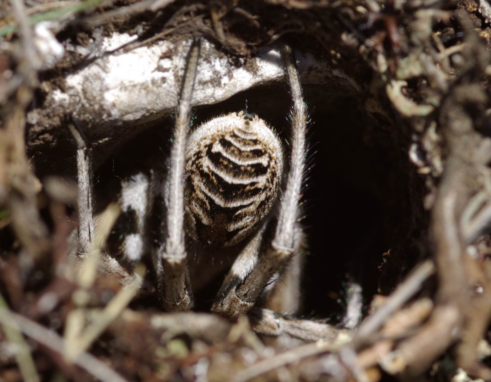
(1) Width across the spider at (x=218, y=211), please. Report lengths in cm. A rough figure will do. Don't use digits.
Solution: Three centimetres
